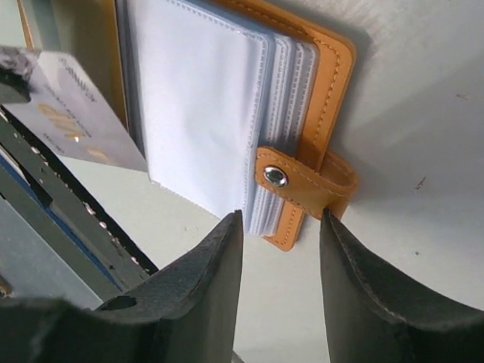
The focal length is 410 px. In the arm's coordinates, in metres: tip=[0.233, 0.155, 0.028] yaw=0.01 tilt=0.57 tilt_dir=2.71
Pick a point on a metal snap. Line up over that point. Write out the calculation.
Metal snap: at (274, 173)
Spot straight below the gripper: (290, 208)
Offset right in the image ≈ -0.006 m
Offset up in the image ≈ 0.015 m
Image right, in the arm's axes = (cos(yaw), sin(yaw)) = (cos(0.01), sin(0.01)) = (1.000, 0.010)
Image up, in the arm's axes = (-sin(yaw), cos(yaw)) = (-0.010, 1.000)
Move = offset right * image right + offset up * image up = -0.006 * (1.000, 0.010) + 0.015 * (-0.010, 1.000) = (-0.006, 0.015) m
Goal = tip + move = (0.233, 0.155) + (-0.006, 0.015) = (0.227, 0.170) m
Distance to move = sqrt((-0.006)^2 + 0.015^2) = 0.016 m
Already lined up (within 0.02 m)? 0.016 < 0.02, so yes
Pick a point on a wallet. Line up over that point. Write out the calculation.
Wallet: at (220, 73)
Spot straight below the gripper: (290, 208)
Offset right in the image ≈ -0.025 m
Offset up in the image ≈ 0.049 m
Image right, in the arm's axes = (cos(yaw), sin(yaw)) = (cos(0.01), sin(0.01)) = (1.000, 0.010)
Image up, in the arm's axes = (-sin(yaw), cos(yaw)) = (-0.010, 1.000)
Move = offset right * image right + offset up * image up = -0.025 * (1.000, 0.010) + 0.049 * (-0.010, 1.000) = (-0.025, 0.049) m
Goal = tip + move = (0.233, 0.155) + (-0.025, 0.049) = (0.208, 0.204) m
Distance to move = sqrt((-0.025)^2 + 0.049^2) = 0.055 m
Already lined up (within 0.02 m)? 0.055 >= 0.02, so no
